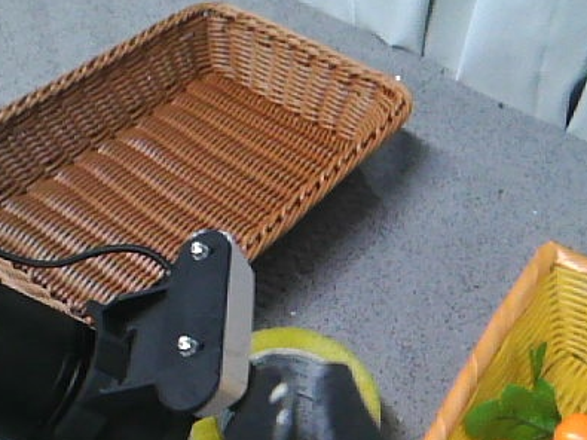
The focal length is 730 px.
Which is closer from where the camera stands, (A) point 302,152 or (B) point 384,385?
(B) point 384,385

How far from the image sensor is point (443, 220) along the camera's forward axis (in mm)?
579

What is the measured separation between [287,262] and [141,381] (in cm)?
28.9

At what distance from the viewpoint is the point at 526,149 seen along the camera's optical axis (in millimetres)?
640

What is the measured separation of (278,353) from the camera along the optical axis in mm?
448

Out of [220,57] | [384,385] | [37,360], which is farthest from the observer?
[220,57]

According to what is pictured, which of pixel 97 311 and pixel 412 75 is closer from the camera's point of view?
pixel 97 311

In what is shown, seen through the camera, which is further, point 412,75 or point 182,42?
point 412,75

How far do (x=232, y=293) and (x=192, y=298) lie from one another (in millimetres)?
15

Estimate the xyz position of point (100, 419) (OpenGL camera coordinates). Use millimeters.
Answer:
(-71, -73, -267)

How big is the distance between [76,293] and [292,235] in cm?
16.4

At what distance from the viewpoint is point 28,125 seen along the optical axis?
55.9 cm

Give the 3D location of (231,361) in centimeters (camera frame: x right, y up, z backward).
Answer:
(-2.1, -4.7, -24.3)

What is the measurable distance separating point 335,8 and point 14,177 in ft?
1.245

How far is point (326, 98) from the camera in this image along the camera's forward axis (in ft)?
2.045

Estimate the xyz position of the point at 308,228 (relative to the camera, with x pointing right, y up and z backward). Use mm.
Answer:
(12, -6, -566)

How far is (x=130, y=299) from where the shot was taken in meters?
0.282

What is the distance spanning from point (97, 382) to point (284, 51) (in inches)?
16.76

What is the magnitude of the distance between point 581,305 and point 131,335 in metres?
0.316

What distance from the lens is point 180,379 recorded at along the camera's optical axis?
0.244m

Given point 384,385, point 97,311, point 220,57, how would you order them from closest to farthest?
point 97,311
point 384,385
point 220,57

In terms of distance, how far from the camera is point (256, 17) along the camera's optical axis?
2.118ft

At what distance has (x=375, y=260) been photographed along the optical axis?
548 mm
